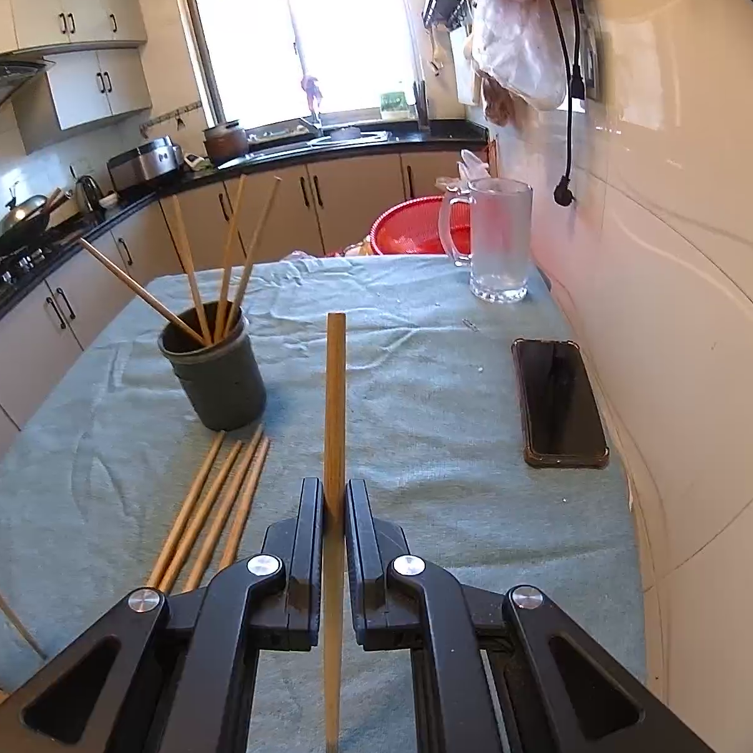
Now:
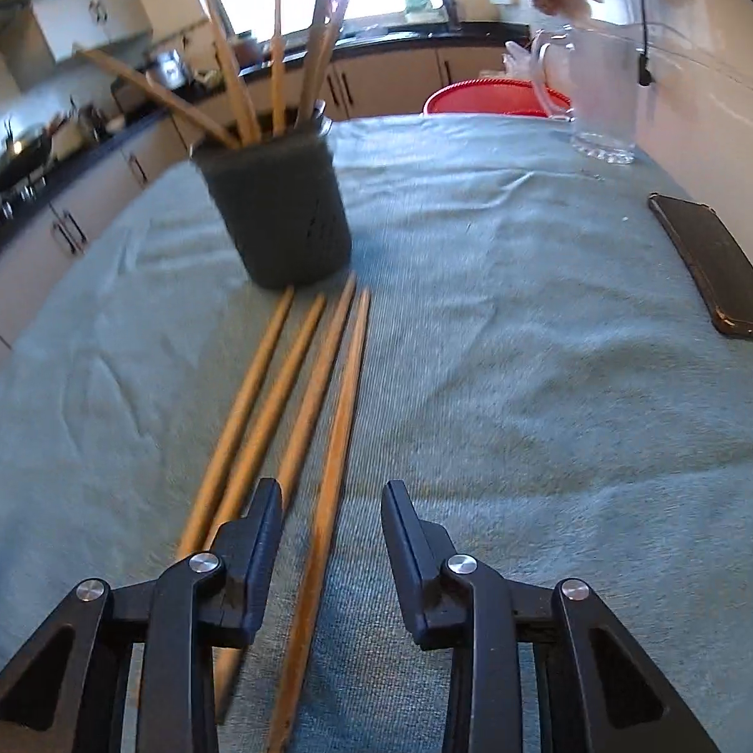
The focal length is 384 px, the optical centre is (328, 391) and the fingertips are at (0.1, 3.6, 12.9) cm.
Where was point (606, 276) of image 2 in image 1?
[437, 427]
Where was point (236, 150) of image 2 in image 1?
[192, 351]
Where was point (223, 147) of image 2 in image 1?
[186, 340]
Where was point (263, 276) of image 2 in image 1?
[206, 421]
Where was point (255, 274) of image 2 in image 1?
[202, 418]
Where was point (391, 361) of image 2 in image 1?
[272, 488]
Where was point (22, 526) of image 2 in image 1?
[42, 565]
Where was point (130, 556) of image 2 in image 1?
[118, 587]
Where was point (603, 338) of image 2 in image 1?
[410, 477]
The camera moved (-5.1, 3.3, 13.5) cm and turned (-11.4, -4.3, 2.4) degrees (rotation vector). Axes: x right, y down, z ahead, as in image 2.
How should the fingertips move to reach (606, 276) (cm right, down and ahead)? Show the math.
Same point in image 1: (437, 427)
Lens distortion: too large to triangulate
Estimated depth ≈ 18.1 cm
Right of the camera ≈ 17.0 cm
Down from the camera ≈ -7.0 cm
Offset = (right, down, depth) − fingertips = (17.0, -7.0, 18.1) − (0.1, 3.6, 12.9) = (16.9, -10.6, 5.2) cm
Would the fingertips close on that exact spot? no
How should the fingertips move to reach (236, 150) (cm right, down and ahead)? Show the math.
Same point in image 1: (192, 351)
Lens distortion: too large to triangulate
Estimated depth ≈ 15.8 cm
Right of the camera ≈ -4.5 cm
Down from the camera ≈ -11.8 cm
Offset = (right, down, depth) − fingertips = (-4.5, -11.8, 15.8) − (0.1, 3.6, 12.9) = (-4.6, -15.4, 2.9) cm
Would the fingertips close on that exact spot? no
